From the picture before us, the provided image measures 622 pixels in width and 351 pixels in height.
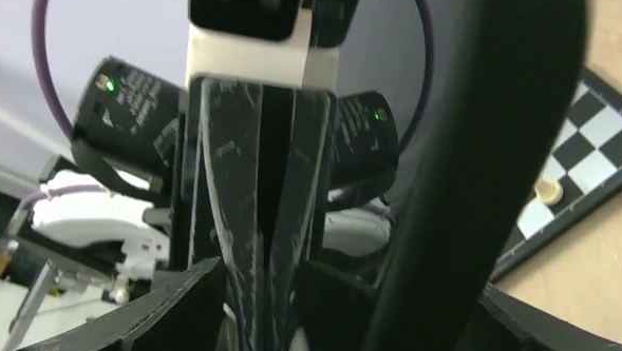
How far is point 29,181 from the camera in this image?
2.477 ft

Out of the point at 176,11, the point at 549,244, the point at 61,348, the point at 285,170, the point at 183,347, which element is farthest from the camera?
the point at 176,11

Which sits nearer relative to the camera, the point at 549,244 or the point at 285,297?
the point at 285,297

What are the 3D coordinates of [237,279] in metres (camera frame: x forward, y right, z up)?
(0.145, -0.023, -0.033)

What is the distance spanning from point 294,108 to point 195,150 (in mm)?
41

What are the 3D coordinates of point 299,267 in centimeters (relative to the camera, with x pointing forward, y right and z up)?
(15.1, -0.4, -3.1)

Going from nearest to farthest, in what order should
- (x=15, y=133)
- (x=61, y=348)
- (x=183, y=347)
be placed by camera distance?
(x=61, y=348), (x=183, y=347), (x=15, y=133)

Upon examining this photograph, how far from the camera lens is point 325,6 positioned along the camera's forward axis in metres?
0.184

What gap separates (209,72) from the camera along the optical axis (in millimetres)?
185

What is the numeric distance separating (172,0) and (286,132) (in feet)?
1.951

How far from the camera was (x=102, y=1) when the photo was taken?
0.702 metres

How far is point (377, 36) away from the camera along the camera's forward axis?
66.6cm

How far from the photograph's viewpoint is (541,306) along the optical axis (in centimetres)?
43.2

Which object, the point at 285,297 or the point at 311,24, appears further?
the point at 311,24

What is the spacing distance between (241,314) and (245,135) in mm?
65

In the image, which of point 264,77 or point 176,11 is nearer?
point 264,77

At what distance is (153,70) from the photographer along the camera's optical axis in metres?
0.759

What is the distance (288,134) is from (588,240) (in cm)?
37.8

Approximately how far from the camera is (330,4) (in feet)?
0.603

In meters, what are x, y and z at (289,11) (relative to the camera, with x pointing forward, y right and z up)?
(0.184, -0.008, 0.064)

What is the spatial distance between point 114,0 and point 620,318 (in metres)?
0.744

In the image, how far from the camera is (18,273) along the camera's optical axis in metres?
2.789
